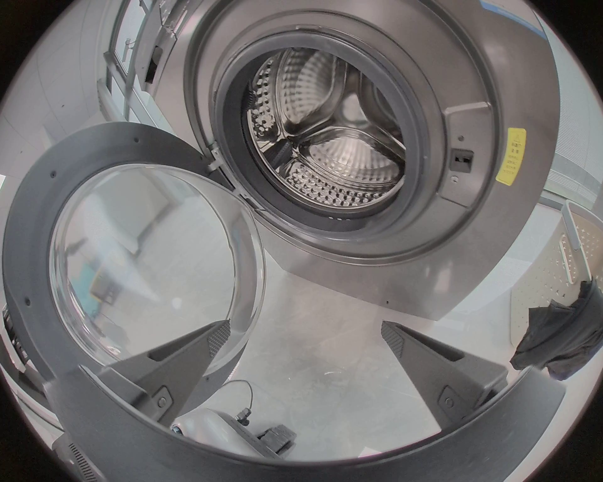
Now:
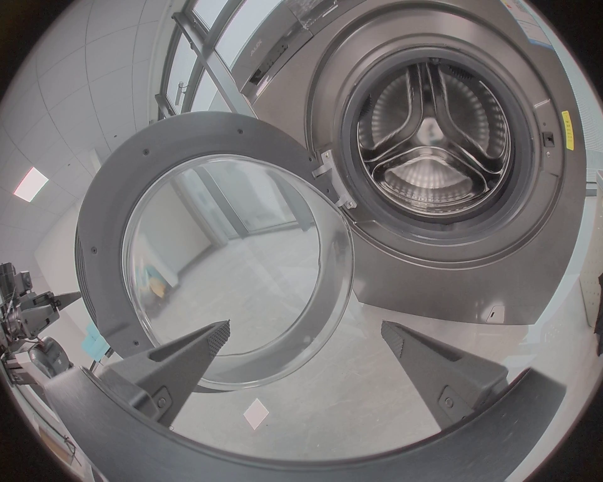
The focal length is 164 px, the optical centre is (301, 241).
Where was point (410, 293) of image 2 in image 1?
[311, 270]
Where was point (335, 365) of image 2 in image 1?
[258, 322]
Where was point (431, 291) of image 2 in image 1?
[326, 272]
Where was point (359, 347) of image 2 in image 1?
[277, 308]
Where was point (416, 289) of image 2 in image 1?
[314, 268]
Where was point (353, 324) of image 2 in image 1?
[276, 287]
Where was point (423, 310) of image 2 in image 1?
[327, 284]
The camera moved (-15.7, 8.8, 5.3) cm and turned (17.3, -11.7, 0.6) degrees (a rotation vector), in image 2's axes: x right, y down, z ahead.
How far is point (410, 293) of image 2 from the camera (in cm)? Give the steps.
In image 1: (311, 270)
Lens distortion: too large to triangulate
Estimated depth: about 36.4 cm
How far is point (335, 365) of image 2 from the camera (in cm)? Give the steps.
In image 1: (258, 322)
Lens distortion: too large to triangulate
Estimated depth: about 42.6 cm
